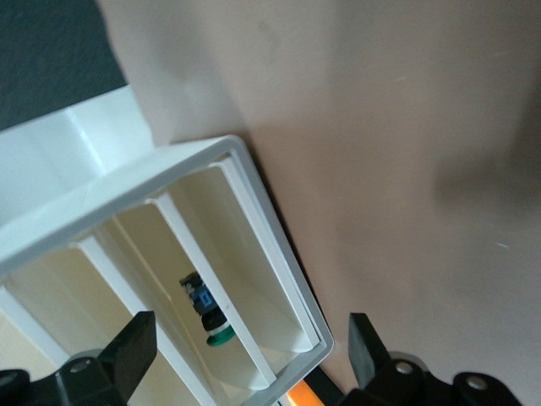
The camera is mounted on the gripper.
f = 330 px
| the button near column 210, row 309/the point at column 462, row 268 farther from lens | the button near column 210, row 309 |
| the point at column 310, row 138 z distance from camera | 22 centimeters |
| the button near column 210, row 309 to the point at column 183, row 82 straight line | 26 centimeters |
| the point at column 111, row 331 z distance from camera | 39 centimeters |
